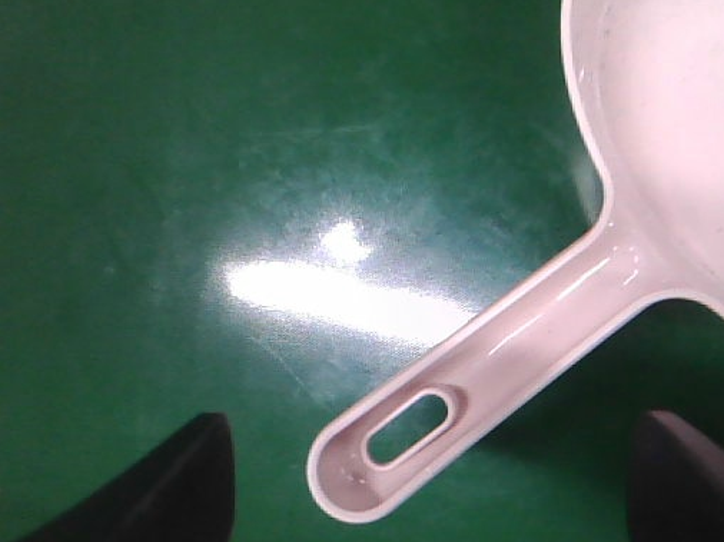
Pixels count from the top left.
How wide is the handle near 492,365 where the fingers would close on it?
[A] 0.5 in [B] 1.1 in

B

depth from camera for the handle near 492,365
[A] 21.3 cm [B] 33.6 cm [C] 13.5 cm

A

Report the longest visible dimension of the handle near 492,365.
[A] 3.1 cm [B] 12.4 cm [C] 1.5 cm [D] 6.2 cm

B

